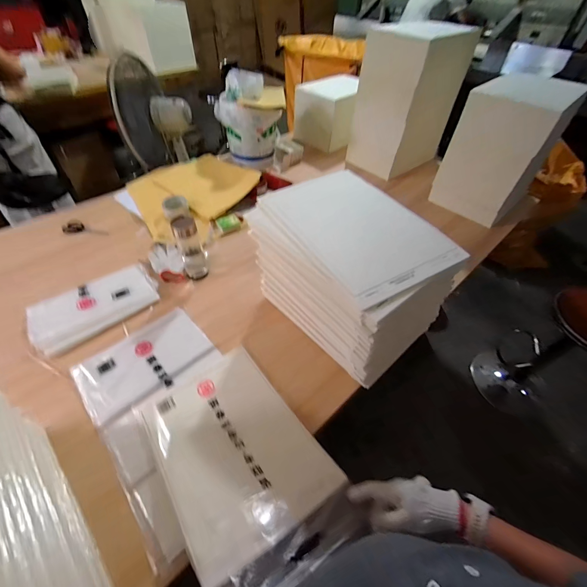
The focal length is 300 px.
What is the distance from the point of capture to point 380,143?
4.002 feet

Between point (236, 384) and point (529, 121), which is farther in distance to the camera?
point (529, 121)

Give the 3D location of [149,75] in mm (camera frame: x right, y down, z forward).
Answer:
(-589, -893, 1219)

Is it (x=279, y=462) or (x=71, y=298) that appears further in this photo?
(x=71, y=298)

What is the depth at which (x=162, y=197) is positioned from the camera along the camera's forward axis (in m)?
1.147

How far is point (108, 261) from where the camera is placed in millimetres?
996

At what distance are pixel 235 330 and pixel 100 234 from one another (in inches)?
26.47

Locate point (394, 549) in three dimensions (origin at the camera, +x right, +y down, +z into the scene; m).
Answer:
(0.090, 0.229, 0.265)

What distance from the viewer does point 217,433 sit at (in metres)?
0.597

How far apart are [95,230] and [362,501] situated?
1.159m

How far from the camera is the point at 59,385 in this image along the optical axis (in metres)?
0.676

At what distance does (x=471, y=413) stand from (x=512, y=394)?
202 millimetres

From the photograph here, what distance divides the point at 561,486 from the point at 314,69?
267.8 centimetres

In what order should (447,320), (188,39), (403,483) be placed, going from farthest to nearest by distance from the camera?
(188,39) → (447,320) → (403,483)

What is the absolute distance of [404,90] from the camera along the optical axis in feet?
3.453

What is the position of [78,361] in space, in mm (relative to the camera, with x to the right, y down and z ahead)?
(-523, 166, 720)

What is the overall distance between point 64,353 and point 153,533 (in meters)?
0.475

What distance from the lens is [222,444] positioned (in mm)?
576

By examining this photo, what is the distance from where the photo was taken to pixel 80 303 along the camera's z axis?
2.712 feet

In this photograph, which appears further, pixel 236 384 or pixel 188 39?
pixel 188 39

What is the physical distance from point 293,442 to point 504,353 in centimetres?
154.0

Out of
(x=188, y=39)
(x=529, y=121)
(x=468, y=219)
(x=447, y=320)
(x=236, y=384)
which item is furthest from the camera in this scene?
(x=188, y=39)

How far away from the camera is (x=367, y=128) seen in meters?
1.224
